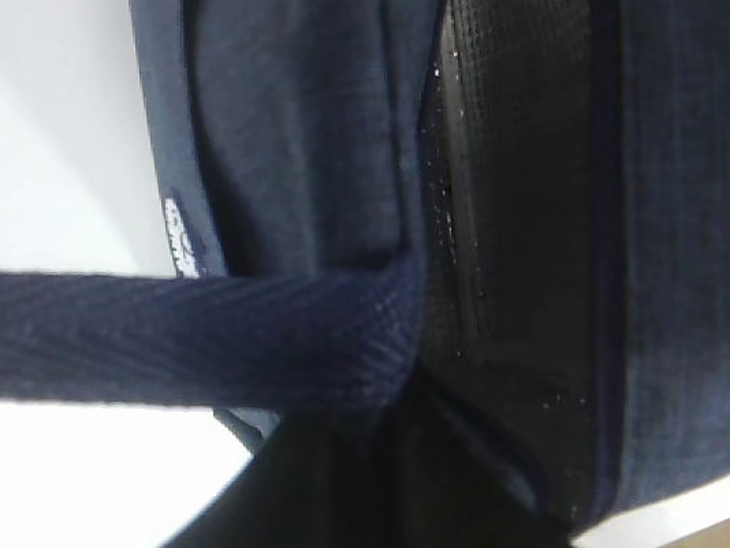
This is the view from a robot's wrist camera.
Tell me if the spot at (21, 67) is beyond 0.18 metres from the camera. Reply YES or NO.
Answer: YES.
Looking from the camera, how much further away is the spot at (231, 447) than the spot at (254, 469)? Measure in m.
Answer: It's 0.21 metres deeper.
Compared with the spot at (30, 52), is the spot at (349, 429) farther from the camera? Reply YES or NO.
Answer: NO.
Is the spot at (66, 421) out past 0.6 metres from the camera? Reply YES or NO.
Answer: NO.
How far off is the spot at (74, 433) from whoever took this picture? Measure in m.
Answer: The depth is 0.27 metres.
Give the 3D distance separating the spot at (349, 429) and the spot at (66, 421). Measure in m.
Answer: Best guess: 0.22 metres.
